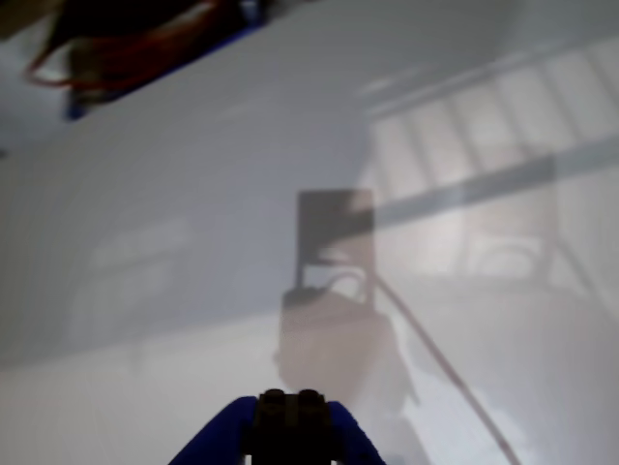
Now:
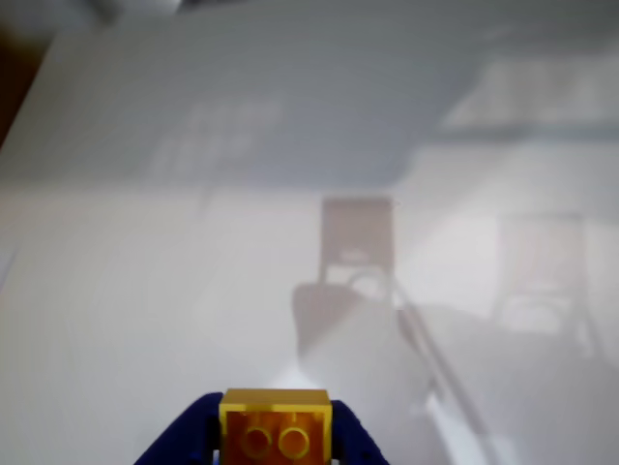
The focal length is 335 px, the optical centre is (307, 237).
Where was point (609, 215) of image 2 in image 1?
[577, 277]
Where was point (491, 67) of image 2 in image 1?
[392, 141]
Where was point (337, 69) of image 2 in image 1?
[239, 185]
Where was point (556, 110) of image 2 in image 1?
[476, 171]
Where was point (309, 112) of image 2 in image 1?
[226, 241]
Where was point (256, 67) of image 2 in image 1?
[159, 203]
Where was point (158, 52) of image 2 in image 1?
[58, 213]
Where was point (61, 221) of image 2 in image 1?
[18, 428]
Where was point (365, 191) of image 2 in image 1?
[310, 316]
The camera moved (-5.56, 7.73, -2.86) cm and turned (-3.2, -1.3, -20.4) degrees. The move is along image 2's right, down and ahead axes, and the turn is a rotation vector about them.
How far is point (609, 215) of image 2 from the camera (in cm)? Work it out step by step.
Same point in image 1: (577, 277)
Lens distortion: small
With the camera's turn undone = (577, 277) rotated by (3.2, 1.3, 20.4) degrees = (558, 352)
Parallax in y = 352 - 215 = 137 px
Pixels from centre = 352 - 237 = 115 px
Depth = (focal length * move down - pixels from centre * move ahead) / parallax = (335 * 7.73 - 115 * (-2.86)) / 137 = (2589.55 - (-328.9)) / 137 = 2918.45 / 137 = 21.3 cm
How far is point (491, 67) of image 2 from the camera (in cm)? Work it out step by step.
Same point in image 1: (392, 141)
Lens distortion: small
With the camera's turn undone = (392, 141) rotated by (3.2, 1.3, 20.4) degrees = (434, 158)
Parallax in y = 158 - 67 = 91 px
Pixels from centre = 158 - 237 = -79 px
Depth = (focal length * move down - pixels from centre * move ahead) / parallax = (335 * 7.73 - (-79) * (-2.86)) / 91 = (2589.55 - 225.94) / 91 = 2363.61 / 91 = 26.0 cm
